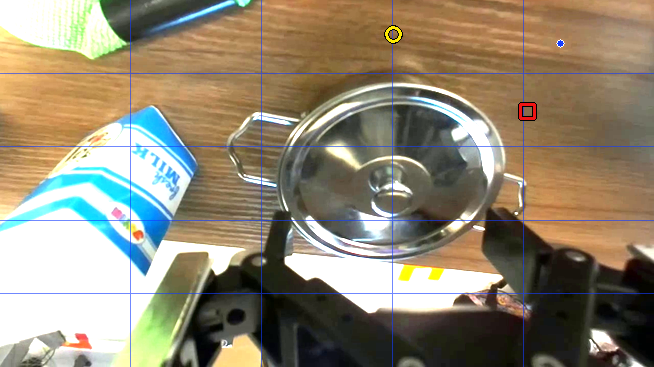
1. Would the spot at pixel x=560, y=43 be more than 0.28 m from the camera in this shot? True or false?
False.
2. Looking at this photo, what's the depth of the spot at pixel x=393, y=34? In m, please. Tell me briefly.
From the lens, the spot at pixel x=393, y=34 is about 0.171 m away.
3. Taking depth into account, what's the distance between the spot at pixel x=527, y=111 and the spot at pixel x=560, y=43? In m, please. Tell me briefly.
The distance from the spot at pixel x=527, y=111 to the spot at pixel x=560, y=43 is 0.035 m.
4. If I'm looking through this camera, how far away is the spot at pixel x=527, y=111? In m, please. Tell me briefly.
The spot at pixel x=527, y=111 is at a depth of 0.193 m.
